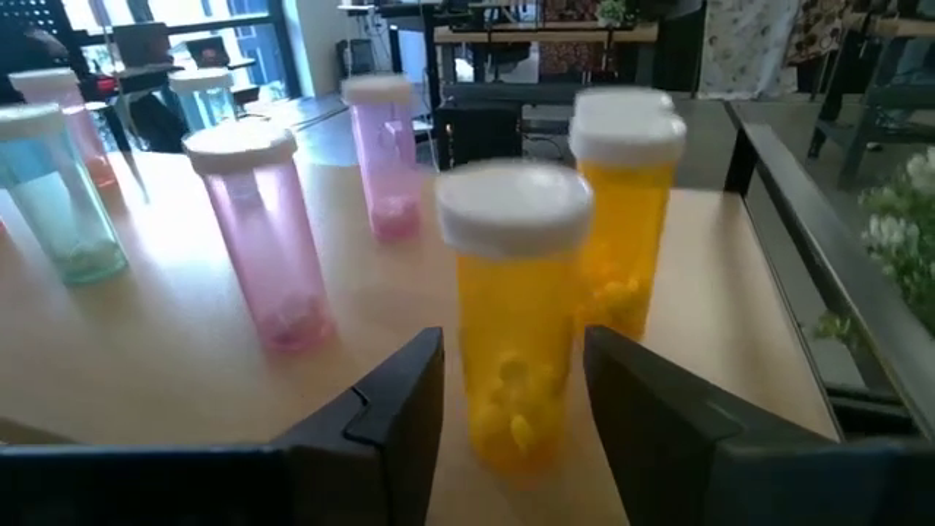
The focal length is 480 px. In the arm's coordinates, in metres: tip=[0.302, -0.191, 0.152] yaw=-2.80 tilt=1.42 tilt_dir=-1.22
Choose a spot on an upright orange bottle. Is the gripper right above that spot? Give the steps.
Upright orange bottle: pixel (510, 316)
Where the gripper would land: (522, 344)
Offset right in the image ≈ -0.003 m
Offset up in the image ≈ -0.018 m (measured in the arm's xy plane; from this camera angle, the point appears above the landing spot)
Image right, in the arm's axes = (cos(yaw), sin(yaw)) = (cos(-2.80), sin(-2.80)) = (-0.942, -0.335)
Image up, in the arm's axes = (-sin(yaw), cos(yaw)) = (0.335, -0.942)
Move = offset right × image right + offset up × image up = -0.003 × (-0.942, -0.335) + (-0.018) × (0.335, -0.942) = (-0.003, 0.018) m
New position = tip + move = (0.302, -0.191) + (-0.003, 0.018) = (0.299, -0.173) m
Distance to move = √((-0.003)² + 0.018²) = 0.018 m
Lined up (within 0.02 m)? 0.018 < 0.02, so yes
